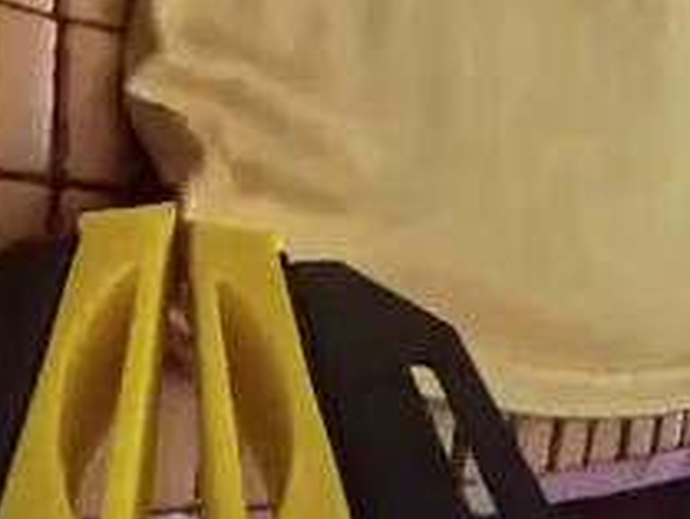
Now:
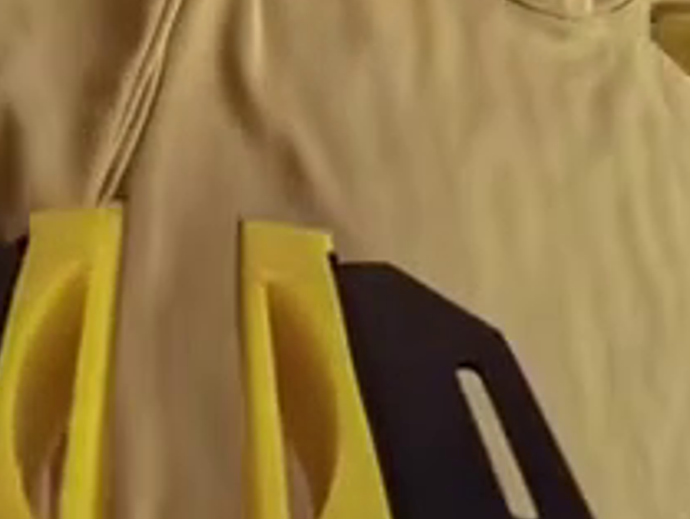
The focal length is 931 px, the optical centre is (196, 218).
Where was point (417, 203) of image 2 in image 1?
out of view
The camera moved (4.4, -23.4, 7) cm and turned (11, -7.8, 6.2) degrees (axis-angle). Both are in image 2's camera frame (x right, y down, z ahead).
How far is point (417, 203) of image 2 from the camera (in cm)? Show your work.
Same point in image 1: out of view, so can't triangulate
Depth by eye ≈ 28.0 cm
